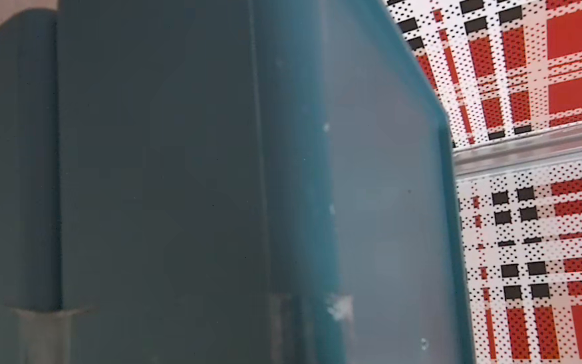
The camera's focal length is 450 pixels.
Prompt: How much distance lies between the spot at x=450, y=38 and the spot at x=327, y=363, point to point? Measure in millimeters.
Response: ~566 mm

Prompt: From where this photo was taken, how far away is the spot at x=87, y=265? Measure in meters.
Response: ~0.10 m

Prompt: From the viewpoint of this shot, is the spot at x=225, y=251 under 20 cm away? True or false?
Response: true

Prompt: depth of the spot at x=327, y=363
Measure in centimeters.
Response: ~8 cm

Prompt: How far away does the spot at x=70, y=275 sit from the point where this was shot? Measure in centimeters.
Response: ~10 cm

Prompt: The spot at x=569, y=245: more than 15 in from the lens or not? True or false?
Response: true

